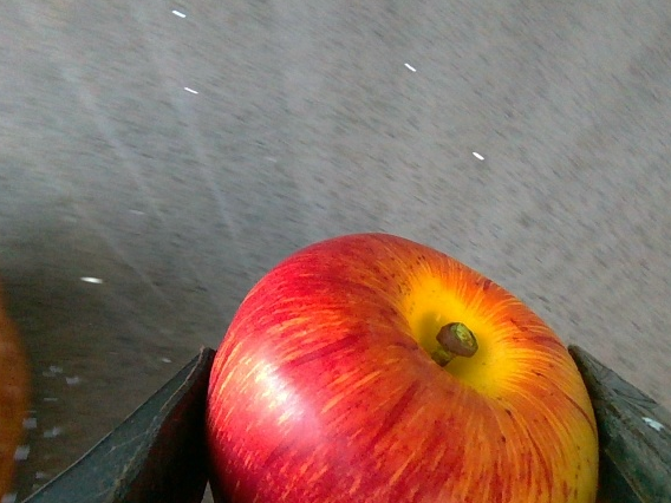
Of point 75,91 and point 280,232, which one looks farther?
point 75,91

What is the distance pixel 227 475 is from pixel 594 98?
0.32 metres

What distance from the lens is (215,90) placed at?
30.3cm

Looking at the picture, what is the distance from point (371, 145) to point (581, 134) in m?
0.13

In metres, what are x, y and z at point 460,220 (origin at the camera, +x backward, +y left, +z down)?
(-0.260, -0.069, -0.017)

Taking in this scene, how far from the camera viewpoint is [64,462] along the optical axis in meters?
0.20

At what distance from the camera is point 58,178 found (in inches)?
10.42

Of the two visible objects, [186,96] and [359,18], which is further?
[359,18]

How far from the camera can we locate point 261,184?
270 mm

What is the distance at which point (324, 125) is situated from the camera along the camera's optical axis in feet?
0.95

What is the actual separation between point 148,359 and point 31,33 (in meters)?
0.25

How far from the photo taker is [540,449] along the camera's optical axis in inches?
2.65

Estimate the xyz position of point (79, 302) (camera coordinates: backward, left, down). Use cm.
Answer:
(-23.1, 12.5, 2.5)

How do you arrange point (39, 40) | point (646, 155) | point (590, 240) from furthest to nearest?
point (39, 40) > point (646, 155) > point (590, 240)

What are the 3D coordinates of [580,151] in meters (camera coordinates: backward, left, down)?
(-0.281, -0.148, -0.060)

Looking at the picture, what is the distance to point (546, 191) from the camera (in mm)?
268

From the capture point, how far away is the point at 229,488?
72 millimetres

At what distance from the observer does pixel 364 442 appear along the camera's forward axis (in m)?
0.06

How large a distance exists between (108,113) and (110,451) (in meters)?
0.27

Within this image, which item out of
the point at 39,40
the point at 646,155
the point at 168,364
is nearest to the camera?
the point at 168,364

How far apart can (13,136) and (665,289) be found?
1.230 ft

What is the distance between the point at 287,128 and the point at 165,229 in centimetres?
9.5

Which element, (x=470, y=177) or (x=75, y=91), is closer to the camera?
(x=470, y=177)
